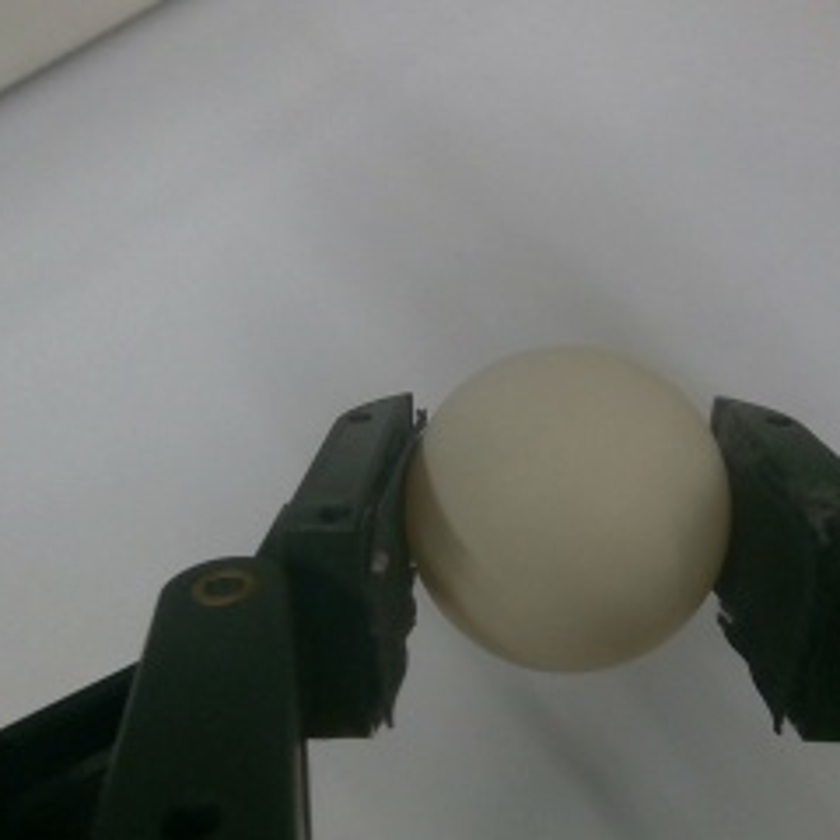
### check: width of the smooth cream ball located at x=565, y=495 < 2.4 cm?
Nope

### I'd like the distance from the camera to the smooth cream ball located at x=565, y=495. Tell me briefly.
Approximately 8.5 cm.

